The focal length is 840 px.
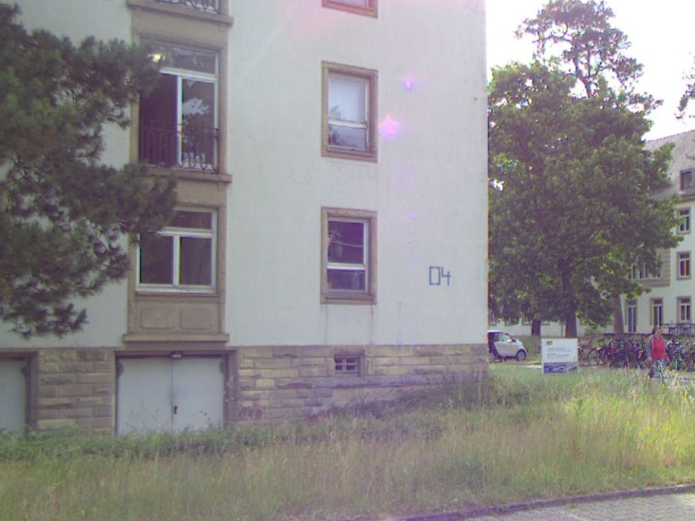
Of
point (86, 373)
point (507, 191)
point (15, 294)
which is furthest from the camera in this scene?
point (507, 191)

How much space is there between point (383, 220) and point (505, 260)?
14.1 metres

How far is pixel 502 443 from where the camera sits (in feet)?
27.7

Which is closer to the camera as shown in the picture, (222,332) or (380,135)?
(222,332)

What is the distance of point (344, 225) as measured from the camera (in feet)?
79.4

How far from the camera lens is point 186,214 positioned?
22.8 m

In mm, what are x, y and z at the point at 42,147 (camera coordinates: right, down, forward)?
(-3934, -1400, 11274)

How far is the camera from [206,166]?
19.2 metres

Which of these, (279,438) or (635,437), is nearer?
(635,437)

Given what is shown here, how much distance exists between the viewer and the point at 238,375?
63.3 feet

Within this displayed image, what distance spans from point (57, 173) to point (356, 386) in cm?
1009

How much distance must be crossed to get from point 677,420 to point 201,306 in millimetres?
12436

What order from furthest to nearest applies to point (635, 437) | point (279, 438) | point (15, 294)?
point (15, 294) > point (279, 438) > point (635, 437)

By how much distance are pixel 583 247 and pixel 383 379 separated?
16.6 metres

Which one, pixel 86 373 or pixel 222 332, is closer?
pixel 86 373

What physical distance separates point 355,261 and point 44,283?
1110cm

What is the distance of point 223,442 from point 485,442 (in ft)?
10.4

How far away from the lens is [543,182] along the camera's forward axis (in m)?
33.7

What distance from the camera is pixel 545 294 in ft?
117

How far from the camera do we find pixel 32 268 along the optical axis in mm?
10601

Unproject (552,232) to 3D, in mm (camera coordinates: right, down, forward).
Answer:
(8521, -1085, 33996)

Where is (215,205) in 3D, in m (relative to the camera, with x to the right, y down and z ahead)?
(-2.96, -1.18, 19.33)

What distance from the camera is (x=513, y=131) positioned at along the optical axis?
3365 cm
